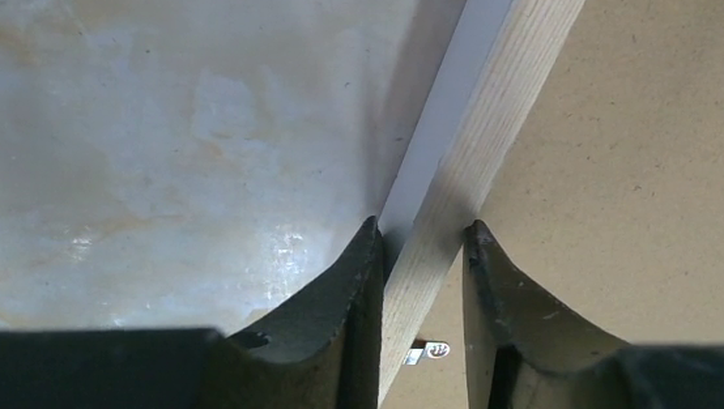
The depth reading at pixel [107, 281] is 158 millimetres.
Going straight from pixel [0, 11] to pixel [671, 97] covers 154 millimetres.
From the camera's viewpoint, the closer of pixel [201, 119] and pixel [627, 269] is pixel [201, 119].
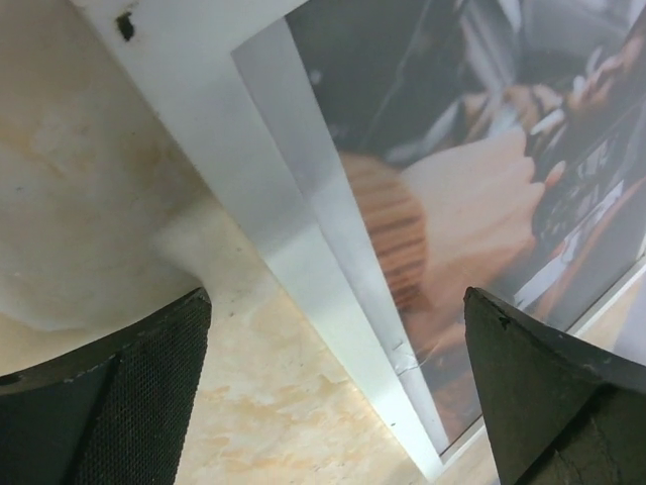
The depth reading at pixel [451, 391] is 325 millimetres.
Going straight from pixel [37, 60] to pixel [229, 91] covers 43 millimetres.
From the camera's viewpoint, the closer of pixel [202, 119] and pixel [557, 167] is pixel [202, 119].
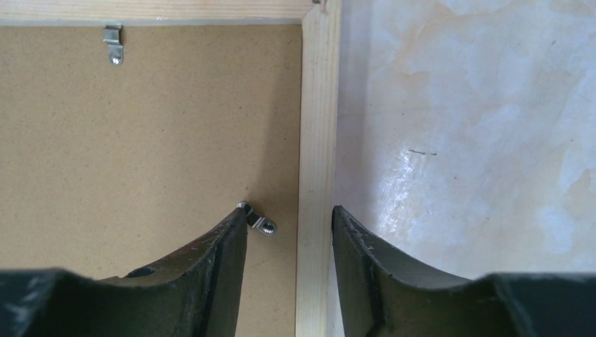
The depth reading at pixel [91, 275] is 175 millimetres.
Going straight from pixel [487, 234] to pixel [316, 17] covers 130 millimetres.
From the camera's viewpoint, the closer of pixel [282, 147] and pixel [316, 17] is pixel [316, 17].
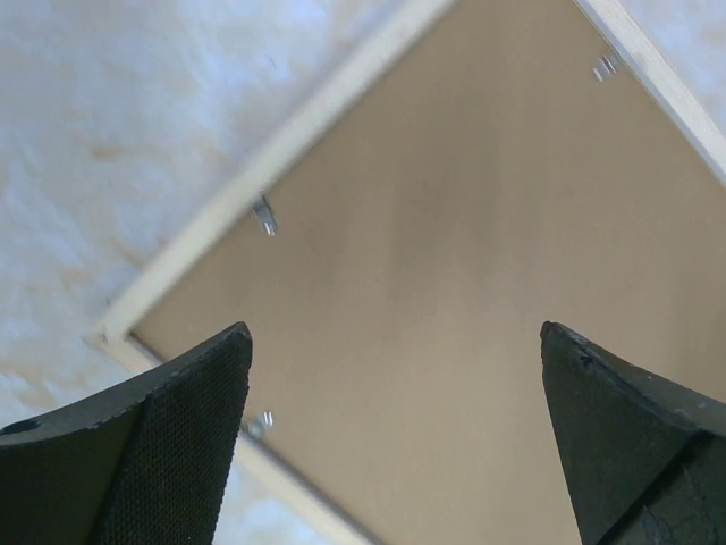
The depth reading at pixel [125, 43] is 266 millimetres.
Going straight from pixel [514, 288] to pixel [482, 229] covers 42 millimetres.
